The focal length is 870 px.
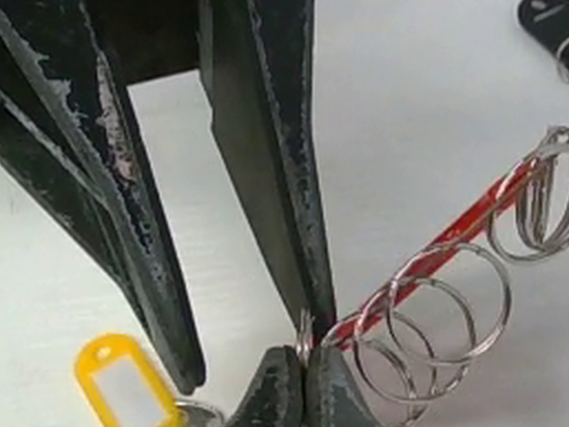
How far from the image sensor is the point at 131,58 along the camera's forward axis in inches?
7.70

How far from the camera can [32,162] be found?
0.612 ft

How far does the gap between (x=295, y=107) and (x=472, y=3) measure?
0.208m

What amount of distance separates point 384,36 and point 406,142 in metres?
0.053

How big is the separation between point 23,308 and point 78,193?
0.430 feet

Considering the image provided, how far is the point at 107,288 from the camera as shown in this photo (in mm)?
297

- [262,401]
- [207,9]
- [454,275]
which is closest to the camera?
[262,401]

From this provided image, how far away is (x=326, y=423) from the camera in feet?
0.342

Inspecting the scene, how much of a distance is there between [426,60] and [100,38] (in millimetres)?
204

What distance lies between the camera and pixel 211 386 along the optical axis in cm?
26.8

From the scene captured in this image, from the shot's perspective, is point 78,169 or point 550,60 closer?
point 78,169

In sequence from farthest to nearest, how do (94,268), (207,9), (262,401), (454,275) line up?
(94,268) → (454,275) → (207,9) → (262,401)

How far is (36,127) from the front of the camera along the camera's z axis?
0.547ft

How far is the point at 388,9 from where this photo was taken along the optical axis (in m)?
0.346

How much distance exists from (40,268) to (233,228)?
0.070 metres

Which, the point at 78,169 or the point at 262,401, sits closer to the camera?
the point at 262,401

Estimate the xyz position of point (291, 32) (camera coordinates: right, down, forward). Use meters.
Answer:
(0.001, -0.031, 0.153)

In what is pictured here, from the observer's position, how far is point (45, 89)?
0.466 feet

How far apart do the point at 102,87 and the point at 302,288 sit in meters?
0.051

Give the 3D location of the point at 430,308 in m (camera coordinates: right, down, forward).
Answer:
(0.046, 0.030, 0.269)

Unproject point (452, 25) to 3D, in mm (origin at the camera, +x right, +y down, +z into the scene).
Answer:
(65, -72, 335)

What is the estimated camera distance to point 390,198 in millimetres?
295
